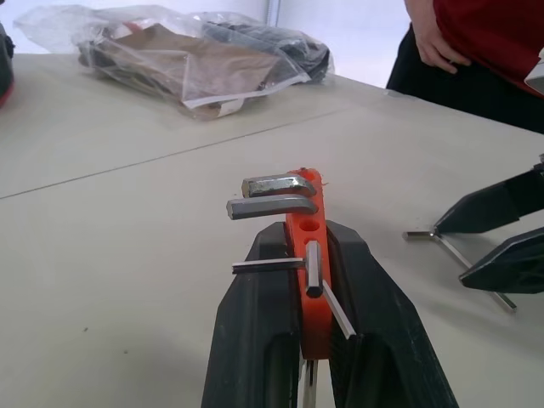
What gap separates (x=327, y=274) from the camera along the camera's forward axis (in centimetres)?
7.0

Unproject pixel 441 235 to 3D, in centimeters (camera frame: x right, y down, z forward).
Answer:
(11.6, 2.1, 22.6)

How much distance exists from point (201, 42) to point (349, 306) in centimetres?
46.8

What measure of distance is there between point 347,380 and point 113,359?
3.73 inches

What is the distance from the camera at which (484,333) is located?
0.16 m

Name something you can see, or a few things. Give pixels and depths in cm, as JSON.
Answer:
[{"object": "raised hex key holder", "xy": [306, 255], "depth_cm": 7.3}]

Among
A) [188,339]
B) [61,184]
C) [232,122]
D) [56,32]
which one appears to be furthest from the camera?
[56,32]

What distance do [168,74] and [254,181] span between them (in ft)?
1.10

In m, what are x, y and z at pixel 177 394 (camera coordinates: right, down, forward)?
(-0.032, 0.064, 0.112)

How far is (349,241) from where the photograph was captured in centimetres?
7.9

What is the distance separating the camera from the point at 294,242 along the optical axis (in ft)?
0.25

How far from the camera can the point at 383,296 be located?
0.07 metres

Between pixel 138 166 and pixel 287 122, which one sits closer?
pixel 138 166

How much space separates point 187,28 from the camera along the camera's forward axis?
0.49m

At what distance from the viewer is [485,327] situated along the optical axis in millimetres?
161

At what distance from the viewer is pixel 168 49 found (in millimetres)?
413

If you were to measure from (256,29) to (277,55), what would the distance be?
0.18 meters

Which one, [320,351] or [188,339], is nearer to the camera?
[320,351]
